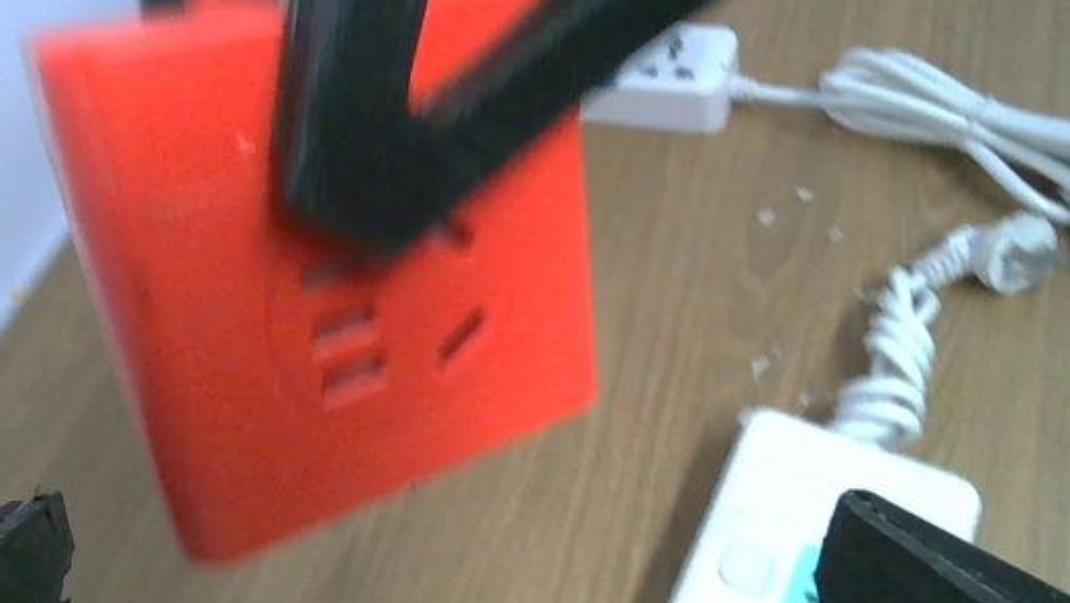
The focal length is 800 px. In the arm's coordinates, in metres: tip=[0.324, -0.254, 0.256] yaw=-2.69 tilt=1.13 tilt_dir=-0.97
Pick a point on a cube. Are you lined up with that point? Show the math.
Cube: at (323, 272)
Where the gripper would land if lowered vertically: below the image
Error right in the image ≈ -0.002 m
Error up in the image ≈ 0.019 m
Image right, in the arm's axes = (cos(yaw), sin(yaw)) = (cos(-2.69), sin(-2.69)) = (-0.900, -0.436)
Image up, in the arm's axes = (-sin(yaw), cos(yaw)) = (0.436, -0.900)
Move = error right × image right + error up × image up = -0.002 × (-0.900, -0.436) + 0.019 × (0.436, -0.900) = (0.010, -0.016) m
Goal = tip + move = (0.324, -0.254) + (0.010, -0.016) = (0.334, -0.270) m
Distance to move = √(0.010² + (-0.016)²) = 0.019 m
Lined up (within 0.02 m)? 0.019 < 0.02, so yes
